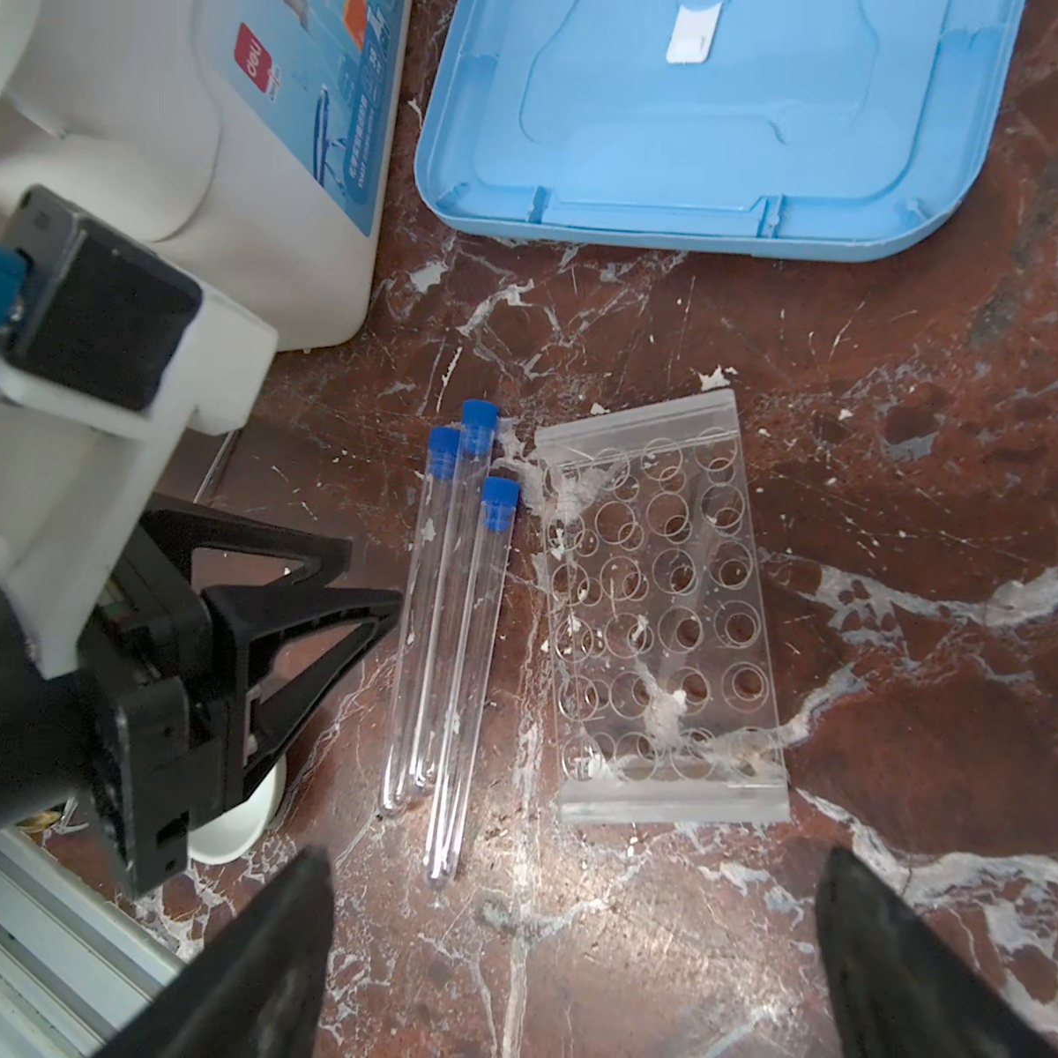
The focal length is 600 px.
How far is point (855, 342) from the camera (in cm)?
23.0
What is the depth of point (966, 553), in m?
0.207
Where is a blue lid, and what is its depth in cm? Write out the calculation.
Location: (808, 145)
Endpoints: (423, 130), (991, 130)
Size in pixels = 991 − 423 = 568 px
Physical size ≈ 24.6 cm
Depth = focal length × physical size ÷ size in pixels = 600 × 24.6 ÷ 568 = 26.0 cm
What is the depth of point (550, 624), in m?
0.253
